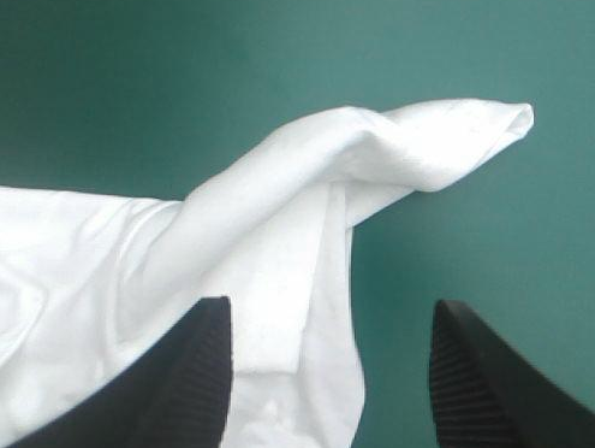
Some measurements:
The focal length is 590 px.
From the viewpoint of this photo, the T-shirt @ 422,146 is 0.222 metres away.
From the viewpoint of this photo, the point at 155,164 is 0.249 metres away.
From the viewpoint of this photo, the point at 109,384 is 0.088 metres away.
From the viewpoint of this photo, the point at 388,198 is 0.237 metres away.
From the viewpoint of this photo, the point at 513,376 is 0.089 metres away.
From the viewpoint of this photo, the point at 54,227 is 0.253 metres away.
